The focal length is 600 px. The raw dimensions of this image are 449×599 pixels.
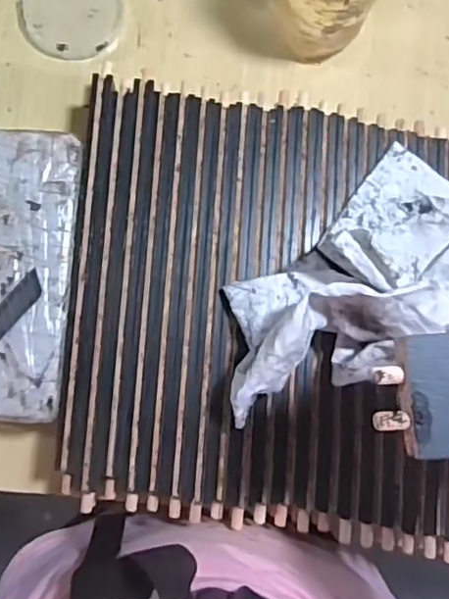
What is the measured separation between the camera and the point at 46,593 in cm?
40.9

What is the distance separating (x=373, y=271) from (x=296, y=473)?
0.15 metres

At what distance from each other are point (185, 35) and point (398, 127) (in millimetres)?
194

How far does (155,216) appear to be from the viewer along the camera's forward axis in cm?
43.5

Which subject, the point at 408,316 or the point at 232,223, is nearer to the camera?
the point at 408,316

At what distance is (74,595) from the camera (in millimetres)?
375

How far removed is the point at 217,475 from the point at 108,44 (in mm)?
355

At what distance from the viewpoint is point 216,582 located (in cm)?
37.0

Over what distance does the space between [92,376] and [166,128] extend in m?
0.19

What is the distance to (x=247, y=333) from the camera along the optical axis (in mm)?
410

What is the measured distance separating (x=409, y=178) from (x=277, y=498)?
0.25m

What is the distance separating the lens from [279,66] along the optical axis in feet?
1.69

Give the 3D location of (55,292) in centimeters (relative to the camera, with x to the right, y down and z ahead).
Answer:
(-11.7, -0.5, 41.1)

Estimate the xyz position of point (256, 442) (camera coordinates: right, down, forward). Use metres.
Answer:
(0.022, 0.099, 0.420)

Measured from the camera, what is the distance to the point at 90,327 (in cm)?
41.9

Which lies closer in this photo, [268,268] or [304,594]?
[304,594]

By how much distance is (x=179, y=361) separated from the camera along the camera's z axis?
0.42 meters

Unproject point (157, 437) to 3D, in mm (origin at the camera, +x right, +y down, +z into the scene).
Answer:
(-47, 96, 417)

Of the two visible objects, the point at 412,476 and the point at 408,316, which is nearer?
the point at 408,316

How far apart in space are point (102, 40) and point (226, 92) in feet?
0.40

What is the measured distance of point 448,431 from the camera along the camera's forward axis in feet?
0.88
